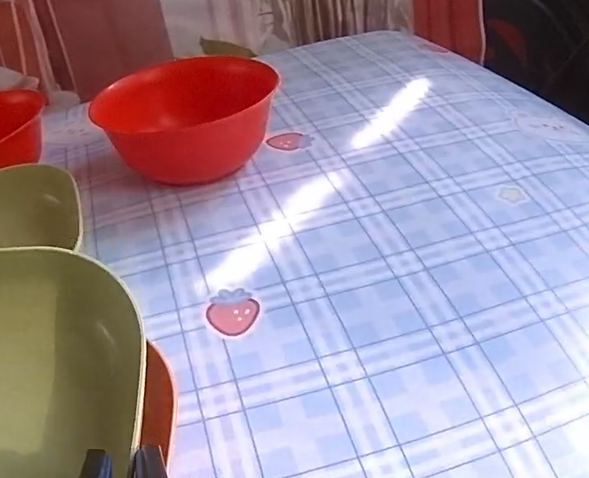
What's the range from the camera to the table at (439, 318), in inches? About 11.1 in
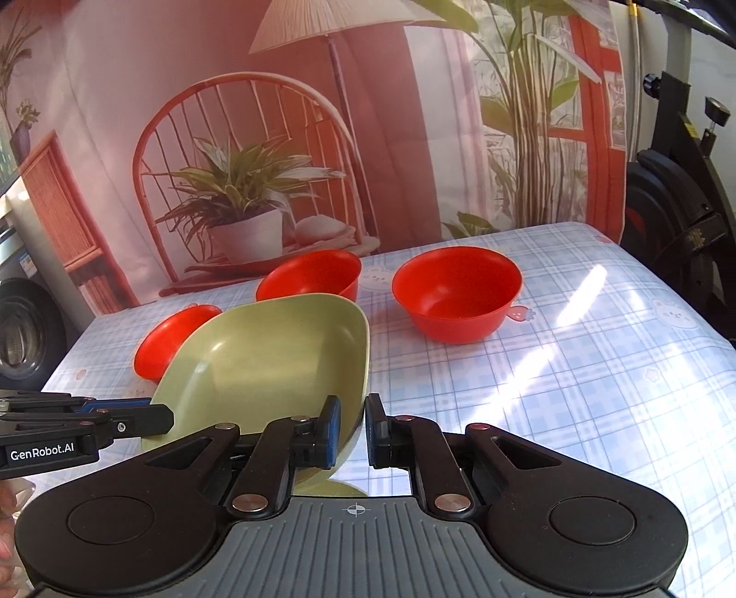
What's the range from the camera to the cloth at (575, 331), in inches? About 11.2 in
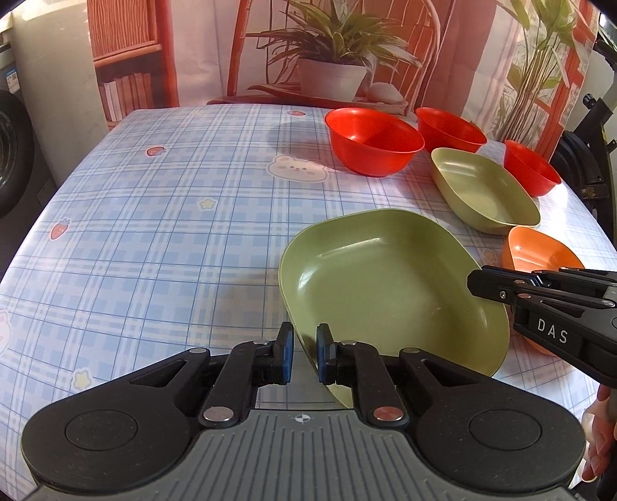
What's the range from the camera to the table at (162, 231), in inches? About 9.8 in
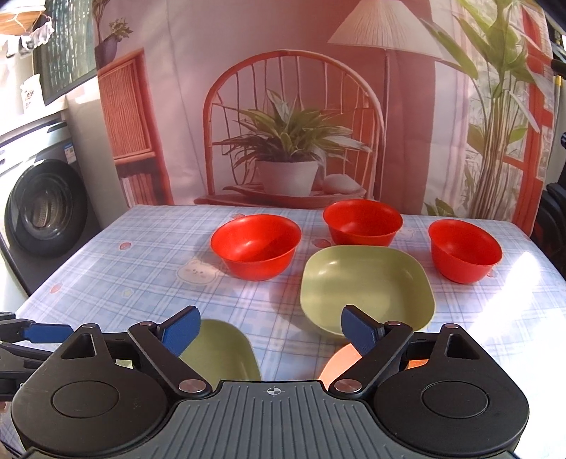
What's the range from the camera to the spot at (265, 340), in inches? About 10.8 in
